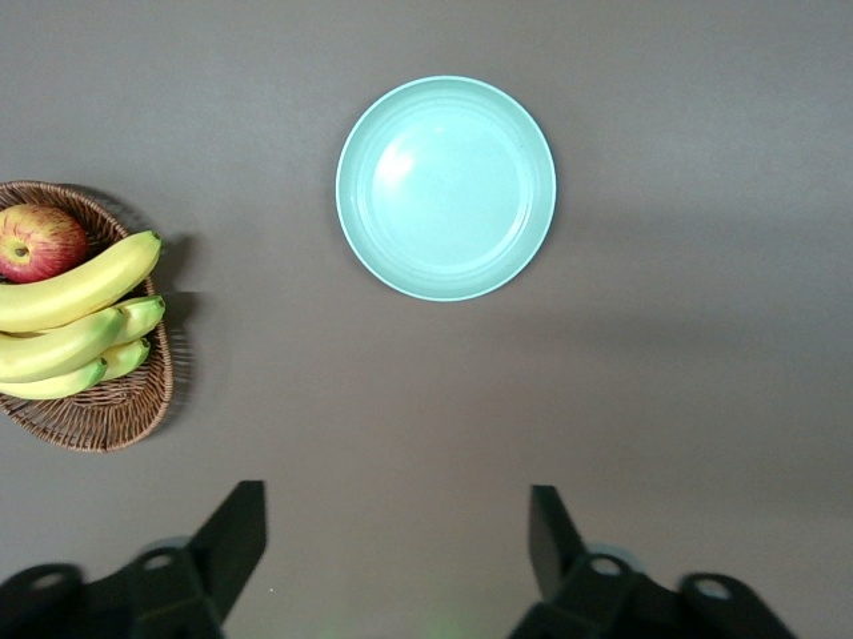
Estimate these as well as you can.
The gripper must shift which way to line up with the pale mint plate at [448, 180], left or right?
Right.
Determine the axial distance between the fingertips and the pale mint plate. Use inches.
13.1 inches.
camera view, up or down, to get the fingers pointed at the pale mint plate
Up.
